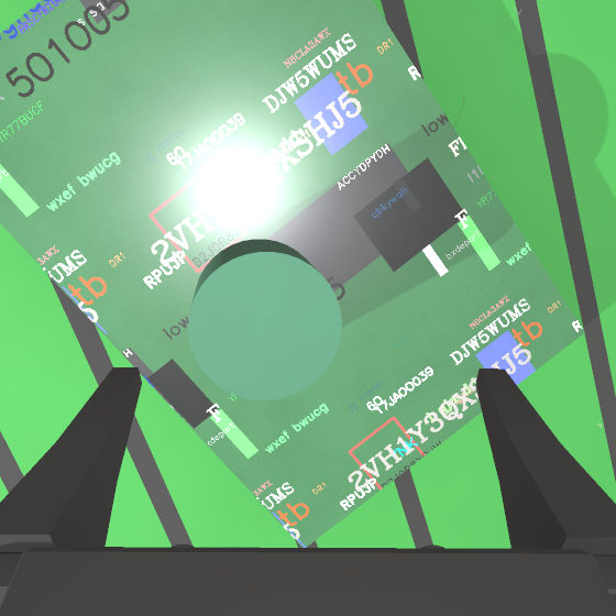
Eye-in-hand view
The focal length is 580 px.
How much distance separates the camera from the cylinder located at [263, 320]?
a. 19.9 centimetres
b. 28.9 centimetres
a. 19.9 centimetres
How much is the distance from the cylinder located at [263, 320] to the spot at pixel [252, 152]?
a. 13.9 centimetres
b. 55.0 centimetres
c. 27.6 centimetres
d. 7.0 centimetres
d. 7.0 centimetres
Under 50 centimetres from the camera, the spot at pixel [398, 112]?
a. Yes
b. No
a. Yes
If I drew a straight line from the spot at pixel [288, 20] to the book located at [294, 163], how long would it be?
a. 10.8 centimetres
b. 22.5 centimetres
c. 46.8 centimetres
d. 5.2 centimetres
d. 5.2 centimetres
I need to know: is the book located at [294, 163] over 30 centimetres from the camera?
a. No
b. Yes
a. No
